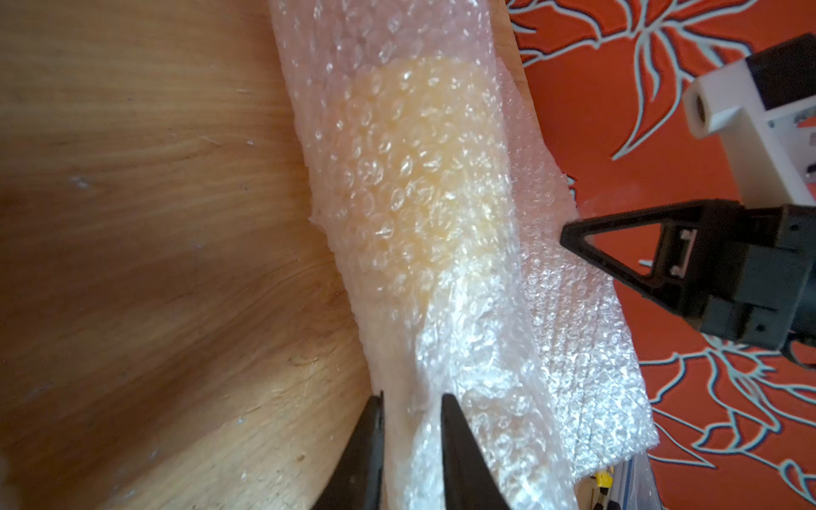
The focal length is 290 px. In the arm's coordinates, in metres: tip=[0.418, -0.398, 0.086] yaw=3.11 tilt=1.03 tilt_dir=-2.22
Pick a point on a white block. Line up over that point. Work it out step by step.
White block: at (728, 114)
Spot straight below the gripper: (324, 389)
Offset right in the picture ≈ 0.156 m
Offset up in the picture ≈ 0.140 m
Picture right, in the arm's axes = (cos(yaw), sin(yaw)) = (cos(3.11), sin(3.11)) = (-1.000, 0.032)
Picture up, in the arm's axes = (-sin(yaw), cos(yaw)) = (-0.032, -1.000)
Move = offset right * picture right + offset up * picture up = 0.156 * (-1.000, 0.032) + 0.140 * (-0.032, -1.000) = (-0.160, -0.135) m
Target = tip + move = (0.418, -0.398) + (-0.160, -0.135) = (0.258, -0.533) m
Length of the move = sqrt((-0.160)^2 + (-0.135)^2) = 0.209 m
Lined up before the move (within 0.02 m)? 0.209 >= 0.02, so no
